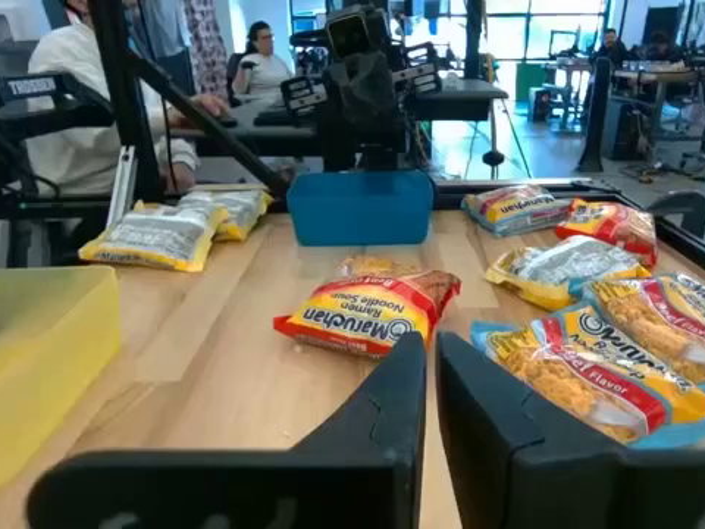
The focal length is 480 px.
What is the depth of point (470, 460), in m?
0.076
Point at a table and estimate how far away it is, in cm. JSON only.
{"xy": [216, 397], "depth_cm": 34.8}
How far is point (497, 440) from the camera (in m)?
0.063
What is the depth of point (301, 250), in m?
0.607
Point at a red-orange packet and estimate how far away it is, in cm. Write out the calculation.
Location: (362, 318)
Edge pixels: (275, 320), (440, 312)
Size in the image = √((440 − 275)² + (320 − 312)²) = 165 px
Physical size ≈ 13.8 cm
Distance from the camera = focal length × physical size ÷ size in the image = 480 × 13.8 ÷ 165 = 40.1 cm
